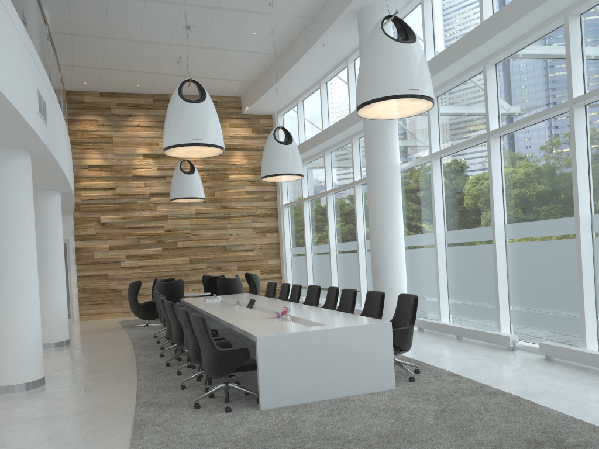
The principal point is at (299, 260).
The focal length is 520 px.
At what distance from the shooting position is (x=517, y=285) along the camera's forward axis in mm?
7591

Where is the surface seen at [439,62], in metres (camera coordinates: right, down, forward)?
(2.21, -3.14, 8.23)

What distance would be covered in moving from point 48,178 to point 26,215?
8.45ft

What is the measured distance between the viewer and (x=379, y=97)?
5476 millimetres

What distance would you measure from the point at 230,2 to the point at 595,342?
29.4ft

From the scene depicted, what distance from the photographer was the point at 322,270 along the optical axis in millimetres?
14616

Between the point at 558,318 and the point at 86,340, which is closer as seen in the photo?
the point at 558,318

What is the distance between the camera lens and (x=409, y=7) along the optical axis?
9.80 m

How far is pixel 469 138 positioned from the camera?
27.8 ft

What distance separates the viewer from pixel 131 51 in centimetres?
1258

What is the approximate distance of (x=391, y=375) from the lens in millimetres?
5567

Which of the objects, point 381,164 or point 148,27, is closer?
point 381,164

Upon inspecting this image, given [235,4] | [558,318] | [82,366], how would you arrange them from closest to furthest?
[558,318] → [82,366] → [235,4]

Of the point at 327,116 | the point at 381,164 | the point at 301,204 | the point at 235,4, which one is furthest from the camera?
the point at 301,204

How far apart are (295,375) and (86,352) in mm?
5648

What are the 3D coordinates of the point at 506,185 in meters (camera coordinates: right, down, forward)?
(3.08, -1.11, 7.69)

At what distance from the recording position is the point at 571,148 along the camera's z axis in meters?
6.28

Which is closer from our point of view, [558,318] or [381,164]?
[558,318]

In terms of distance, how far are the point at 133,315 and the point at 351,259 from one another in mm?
6950

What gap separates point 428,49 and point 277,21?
3845 mm

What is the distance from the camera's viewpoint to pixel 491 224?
782 centimetres

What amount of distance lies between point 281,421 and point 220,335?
19.3 ft

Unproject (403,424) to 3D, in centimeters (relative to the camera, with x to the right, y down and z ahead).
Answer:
(89, 140, 442)
